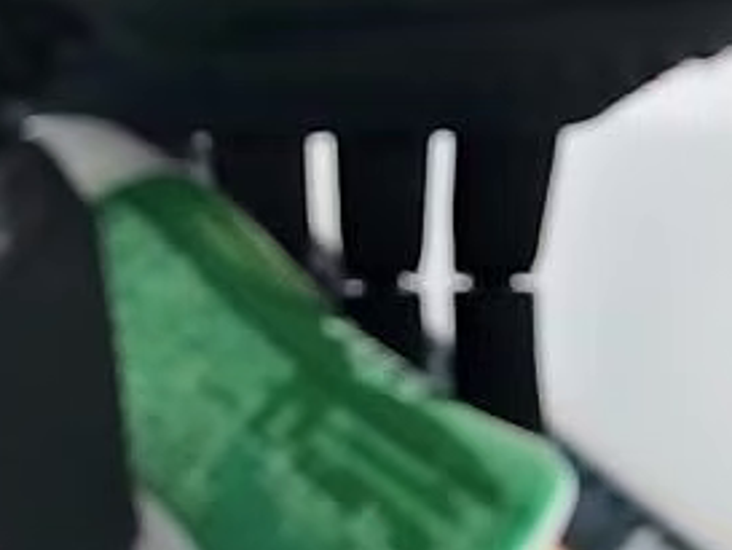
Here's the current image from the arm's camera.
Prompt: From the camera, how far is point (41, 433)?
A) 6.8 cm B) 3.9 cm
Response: A

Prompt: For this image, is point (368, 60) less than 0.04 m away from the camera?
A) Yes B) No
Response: B

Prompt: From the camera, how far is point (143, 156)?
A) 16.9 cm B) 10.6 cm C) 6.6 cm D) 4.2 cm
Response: B

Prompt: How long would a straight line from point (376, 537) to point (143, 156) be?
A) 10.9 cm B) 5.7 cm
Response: B

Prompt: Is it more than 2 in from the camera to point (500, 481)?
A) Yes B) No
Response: A

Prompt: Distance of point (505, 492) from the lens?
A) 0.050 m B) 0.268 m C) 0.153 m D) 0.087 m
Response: D

